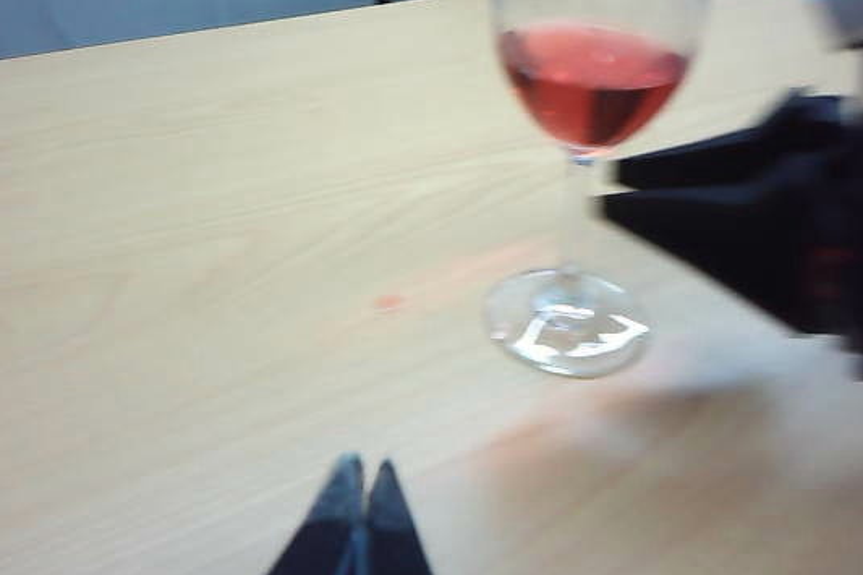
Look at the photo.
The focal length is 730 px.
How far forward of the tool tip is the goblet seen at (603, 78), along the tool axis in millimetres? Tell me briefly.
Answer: About 176 mm along the axis.
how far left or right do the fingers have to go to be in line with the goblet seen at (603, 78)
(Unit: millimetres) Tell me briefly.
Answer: 64 mm right, more or less.
